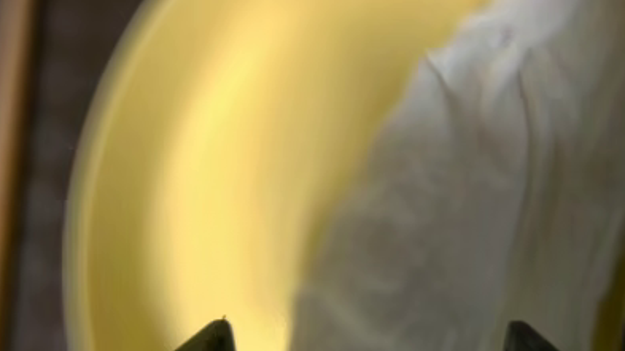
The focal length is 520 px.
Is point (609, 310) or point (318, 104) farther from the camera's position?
point (318, 104)

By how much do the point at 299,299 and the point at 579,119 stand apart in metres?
0.076

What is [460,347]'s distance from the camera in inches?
4.43

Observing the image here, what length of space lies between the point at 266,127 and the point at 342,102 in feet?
0.064

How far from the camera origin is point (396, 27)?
11.9 centimetres

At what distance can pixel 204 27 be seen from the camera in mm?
124

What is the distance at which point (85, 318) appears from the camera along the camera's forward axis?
12.3 centimetres

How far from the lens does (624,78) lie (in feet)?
0.349

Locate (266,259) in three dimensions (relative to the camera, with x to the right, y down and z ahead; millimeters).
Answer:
(-11, 20, 126)

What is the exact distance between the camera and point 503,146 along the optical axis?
114 millimetres

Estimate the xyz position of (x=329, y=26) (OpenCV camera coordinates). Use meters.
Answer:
(0.004, -0.035, 0.122)

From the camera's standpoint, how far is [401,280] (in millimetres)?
118

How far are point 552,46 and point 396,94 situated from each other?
3.7 cm

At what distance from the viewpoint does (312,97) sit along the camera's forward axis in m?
0.124

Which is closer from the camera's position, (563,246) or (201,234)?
(563,246)

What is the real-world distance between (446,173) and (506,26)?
37 millimetres

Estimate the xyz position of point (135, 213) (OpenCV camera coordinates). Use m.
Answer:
(-0.042, 0.009, 0.129)

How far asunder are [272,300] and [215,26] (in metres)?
0.066

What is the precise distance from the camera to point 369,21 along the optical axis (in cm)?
12.0

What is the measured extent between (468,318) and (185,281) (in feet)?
0.224
